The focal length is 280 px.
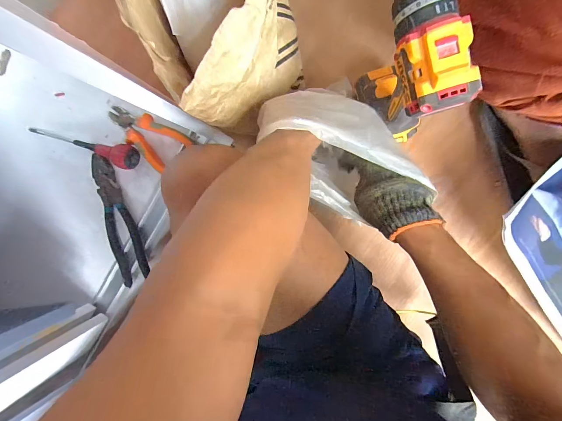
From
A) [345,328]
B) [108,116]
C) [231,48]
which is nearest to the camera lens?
[231,48]

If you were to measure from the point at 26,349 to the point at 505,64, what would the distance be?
2.214 ft

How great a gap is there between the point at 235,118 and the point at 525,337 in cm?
38.2

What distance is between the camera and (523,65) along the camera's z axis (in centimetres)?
25.4

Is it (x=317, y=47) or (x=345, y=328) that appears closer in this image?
(x=345, y=328)

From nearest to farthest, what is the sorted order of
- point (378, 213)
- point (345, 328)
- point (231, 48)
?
point (231, 48) → point (345, 328) → point (378, 213)

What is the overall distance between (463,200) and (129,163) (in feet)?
1.899

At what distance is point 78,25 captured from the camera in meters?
0.660

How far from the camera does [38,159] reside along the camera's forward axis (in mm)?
534

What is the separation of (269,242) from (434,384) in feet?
0.958

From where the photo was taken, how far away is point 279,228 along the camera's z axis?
0.715ft

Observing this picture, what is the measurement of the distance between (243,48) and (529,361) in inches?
15.49

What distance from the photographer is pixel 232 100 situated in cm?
33.2

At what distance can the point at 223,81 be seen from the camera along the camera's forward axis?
0.273 meters

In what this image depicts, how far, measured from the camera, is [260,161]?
0.240 metres

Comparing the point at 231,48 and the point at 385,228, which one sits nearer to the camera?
the point at 231,48

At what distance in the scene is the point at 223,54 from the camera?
0.877 ft

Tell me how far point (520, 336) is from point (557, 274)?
10.72 inches

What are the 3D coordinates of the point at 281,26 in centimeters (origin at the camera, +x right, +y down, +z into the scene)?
(0.0, -25.9, 39.1)

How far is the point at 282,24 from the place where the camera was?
0.391 m

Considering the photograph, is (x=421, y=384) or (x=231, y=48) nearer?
(x=231, y=48)

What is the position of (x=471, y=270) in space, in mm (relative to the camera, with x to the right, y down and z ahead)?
(198, 62, 288)

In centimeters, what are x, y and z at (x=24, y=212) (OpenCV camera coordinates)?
(-52.7, 0.5, 57.0)
